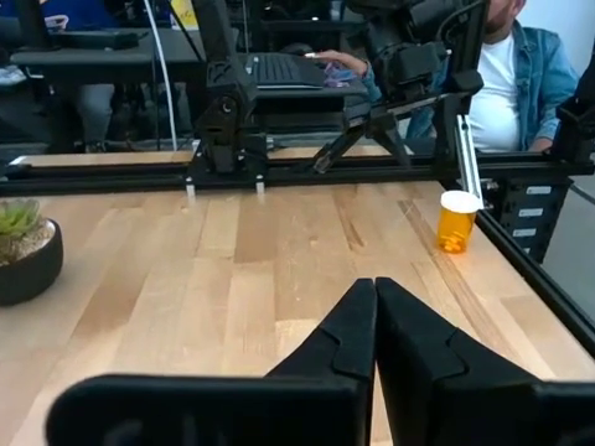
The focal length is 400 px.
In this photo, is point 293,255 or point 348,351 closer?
point 348,351

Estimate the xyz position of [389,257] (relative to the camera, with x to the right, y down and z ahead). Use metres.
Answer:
(0.112, 0.041, 0.476)

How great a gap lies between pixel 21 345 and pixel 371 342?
40.5 centimetres

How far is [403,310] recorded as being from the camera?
8.2 centimetres

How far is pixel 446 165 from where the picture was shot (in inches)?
25.52

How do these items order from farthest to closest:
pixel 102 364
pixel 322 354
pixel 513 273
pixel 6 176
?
pixel 6 176
pixel 513 273
pixel 102 364
pixel 322 354

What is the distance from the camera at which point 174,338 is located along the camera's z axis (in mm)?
372

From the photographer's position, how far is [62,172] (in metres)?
0.667

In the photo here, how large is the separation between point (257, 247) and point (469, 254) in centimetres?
26.0

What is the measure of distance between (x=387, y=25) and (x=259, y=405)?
22.06 inches

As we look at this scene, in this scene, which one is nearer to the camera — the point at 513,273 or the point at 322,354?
the point at 322,354

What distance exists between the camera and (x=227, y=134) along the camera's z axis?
0.599 m

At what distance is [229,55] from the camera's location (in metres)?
0.564

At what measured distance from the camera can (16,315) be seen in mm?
404

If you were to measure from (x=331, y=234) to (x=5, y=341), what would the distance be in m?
0.350

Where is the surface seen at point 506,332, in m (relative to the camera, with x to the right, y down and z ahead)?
(0.198, 0.104, 0.364)

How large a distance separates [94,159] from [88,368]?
0.480 m

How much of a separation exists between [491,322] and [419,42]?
365mm

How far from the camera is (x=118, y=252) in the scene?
0.495m

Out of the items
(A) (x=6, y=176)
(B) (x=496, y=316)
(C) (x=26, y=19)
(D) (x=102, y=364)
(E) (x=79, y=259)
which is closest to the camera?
(D) (x=102, y=364)

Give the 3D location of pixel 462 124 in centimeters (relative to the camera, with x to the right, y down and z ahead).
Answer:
(25.6, -15.2, 60.3)

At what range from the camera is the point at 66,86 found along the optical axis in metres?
0.911

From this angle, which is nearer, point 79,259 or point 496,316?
point 496,316
